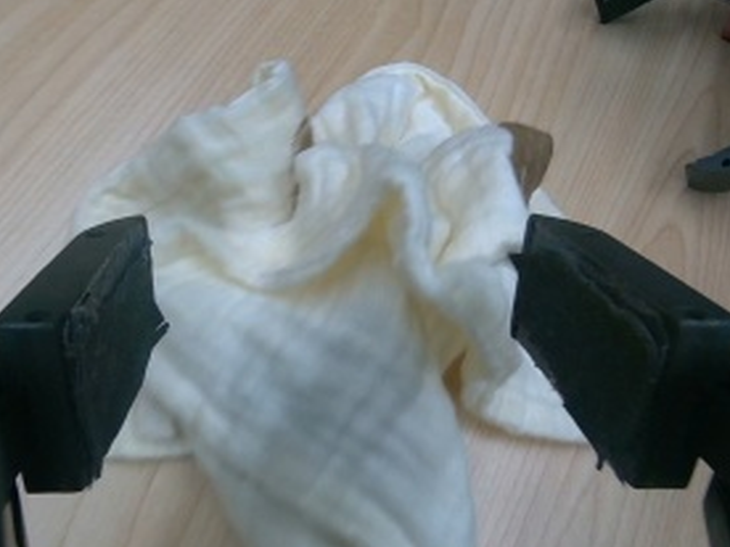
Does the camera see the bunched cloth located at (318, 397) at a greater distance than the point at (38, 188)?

no

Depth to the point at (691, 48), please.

The camera sees the point at (691, 48) at a depth of 27.1 cm.

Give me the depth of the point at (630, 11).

Along the camera's viewing axis, the point at (630, 11) is 27.5 cm out.

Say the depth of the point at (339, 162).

Seen from the camera, the point at (339, 162) lies at a depth of 17.3 cm.

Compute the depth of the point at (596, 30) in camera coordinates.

The camera sees the point at (596, 30) at a depth of 26.5 cm.

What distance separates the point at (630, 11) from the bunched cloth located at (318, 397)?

Going straight from the point at (630, 11) to the bunched cloth located at (318, 397) covers 23.7 cm.

